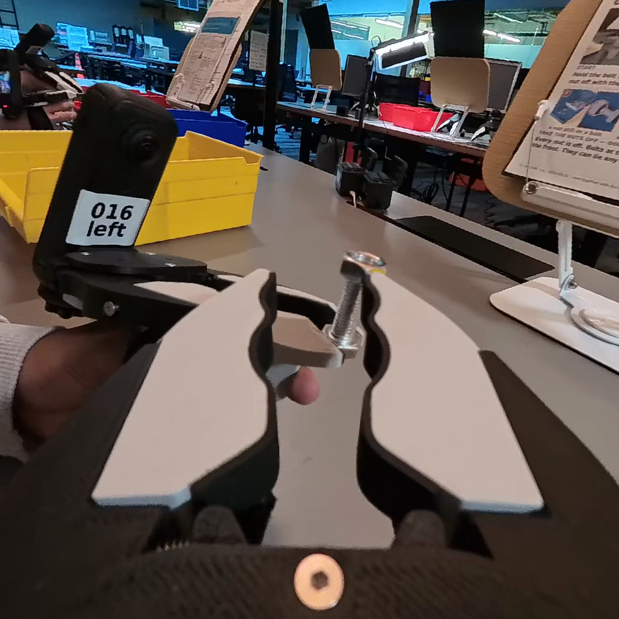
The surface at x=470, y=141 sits 207.5 cm from the camera.
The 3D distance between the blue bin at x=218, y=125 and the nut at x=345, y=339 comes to 95.4 cm.
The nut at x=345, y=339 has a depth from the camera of 16.4 cm.
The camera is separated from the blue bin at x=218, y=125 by 97.2 cm.
